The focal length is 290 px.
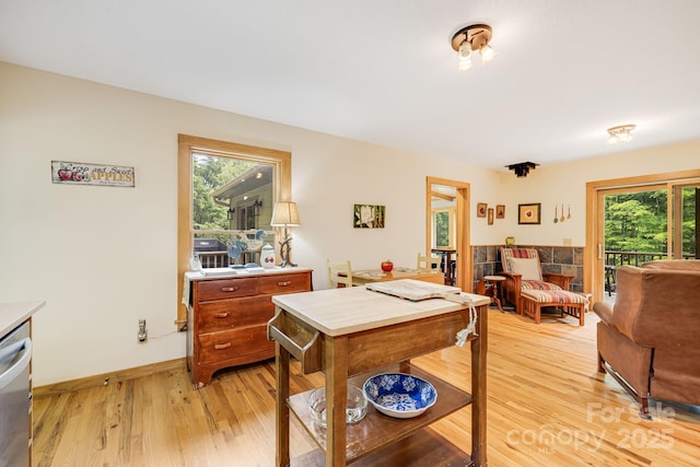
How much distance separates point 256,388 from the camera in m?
2.30

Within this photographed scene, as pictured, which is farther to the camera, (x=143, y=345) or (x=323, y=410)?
(x=143, y=345)

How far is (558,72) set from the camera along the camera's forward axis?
215cm

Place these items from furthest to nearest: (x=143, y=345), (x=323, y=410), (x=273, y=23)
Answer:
(x=143, y=345) → (x=273, y=23) → (x=323, y=410)

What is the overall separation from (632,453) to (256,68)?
332 centimetres

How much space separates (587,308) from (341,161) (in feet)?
14.7

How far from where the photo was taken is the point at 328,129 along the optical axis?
11.1 feet

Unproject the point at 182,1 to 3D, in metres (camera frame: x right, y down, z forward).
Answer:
(-0.86, -1.19, 1.51)

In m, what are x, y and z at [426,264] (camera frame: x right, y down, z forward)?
(1.09, 0.44, 4.20)

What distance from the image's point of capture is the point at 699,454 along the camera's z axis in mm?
1592

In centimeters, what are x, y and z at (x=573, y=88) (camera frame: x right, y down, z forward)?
(181, -118, 238)

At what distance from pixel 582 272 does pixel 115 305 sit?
237 inches

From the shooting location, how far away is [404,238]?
14.1 ft

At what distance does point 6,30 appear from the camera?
1.75 metres

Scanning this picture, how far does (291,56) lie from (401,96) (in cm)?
103

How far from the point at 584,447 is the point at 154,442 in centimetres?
245

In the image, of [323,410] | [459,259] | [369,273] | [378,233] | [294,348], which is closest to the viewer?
[294,348]

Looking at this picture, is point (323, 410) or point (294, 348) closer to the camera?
point (294, 348)

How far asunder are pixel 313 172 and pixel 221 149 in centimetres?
100

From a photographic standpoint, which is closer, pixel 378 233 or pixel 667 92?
pixel 667 92

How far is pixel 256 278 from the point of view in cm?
257

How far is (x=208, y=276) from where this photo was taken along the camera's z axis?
2375 millimetres

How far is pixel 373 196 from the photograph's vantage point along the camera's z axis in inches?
156
